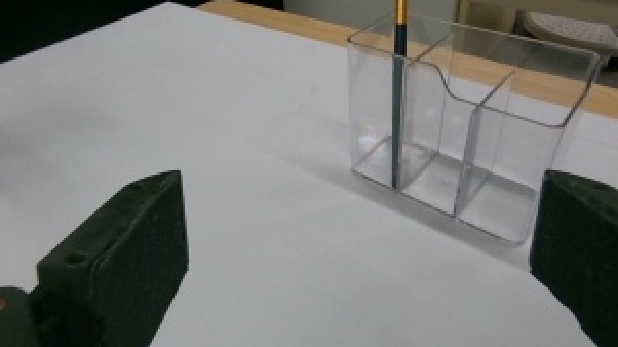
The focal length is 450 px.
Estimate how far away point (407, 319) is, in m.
0.229
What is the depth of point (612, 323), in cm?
7.7
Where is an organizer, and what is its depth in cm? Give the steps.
Pixel: (493, 85)
Edges: (349, 63), (555, 149)
Size in pixels = √((555 - 349)² + (149 - 63)²) = 223 px
Physical size ≈ 12.4 cm
Distance from the camera = focal length × physical size / size in pixels = 450 × 12.4 / 223 = 25.0 cm
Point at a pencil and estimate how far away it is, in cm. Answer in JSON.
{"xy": [401, 37], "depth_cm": 27.9}
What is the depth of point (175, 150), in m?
0.361
